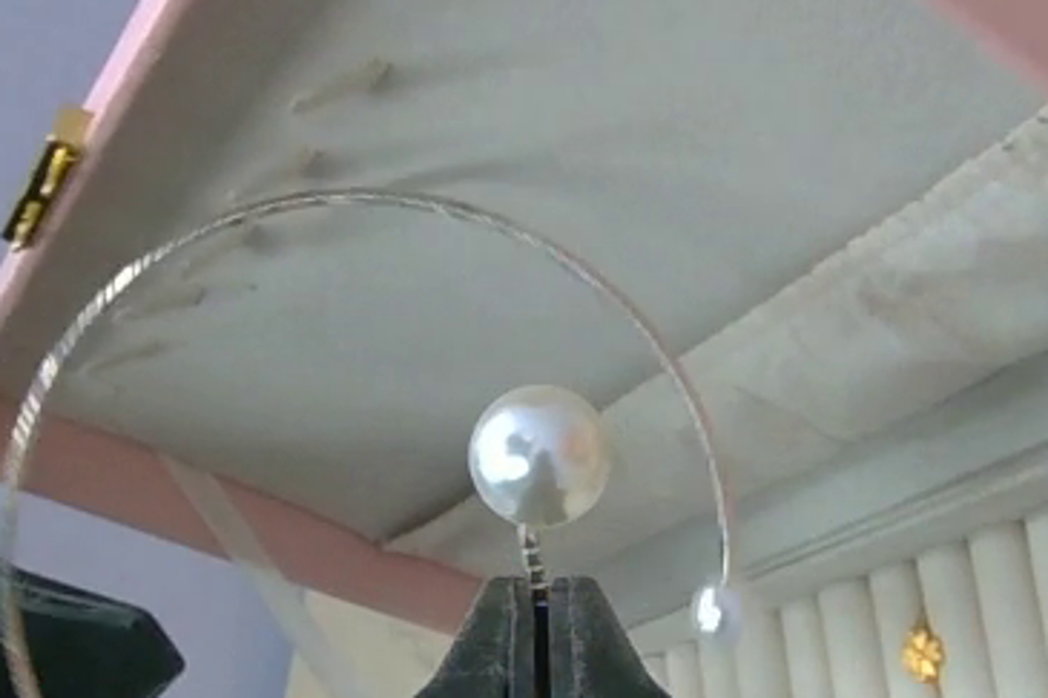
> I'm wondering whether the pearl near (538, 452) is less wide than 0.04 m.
yep
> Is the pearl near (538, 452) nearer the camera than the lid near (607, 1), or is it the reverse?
pearl
